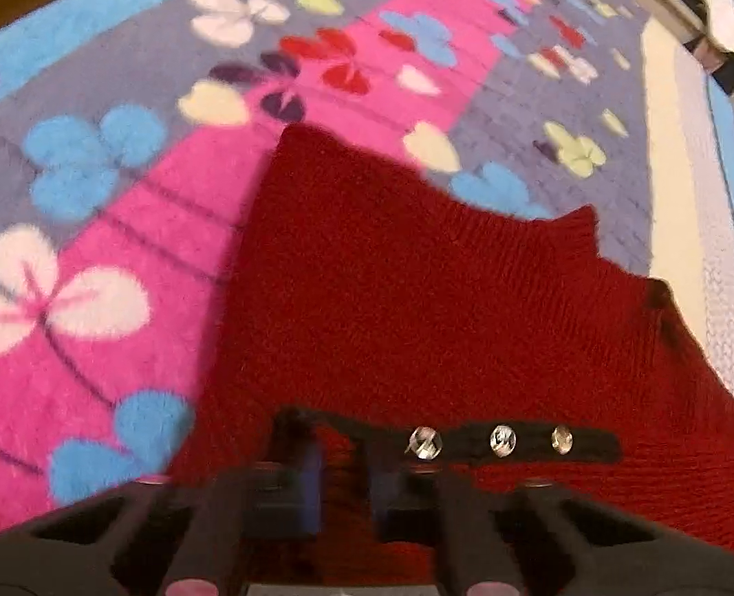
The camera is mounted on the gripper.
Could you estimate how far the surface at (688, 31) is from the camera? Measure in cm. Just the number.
134.2
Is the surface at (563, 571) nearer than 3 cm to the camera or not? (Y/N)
N.
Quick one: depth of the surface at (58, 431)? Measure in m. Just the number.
0.153
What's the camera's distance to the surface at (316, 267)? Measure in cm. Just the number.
19.8
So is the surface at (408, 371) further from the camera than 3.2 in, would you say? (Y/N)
Y.
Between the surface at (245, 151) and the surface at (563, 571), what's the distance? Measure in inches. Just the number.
9.2
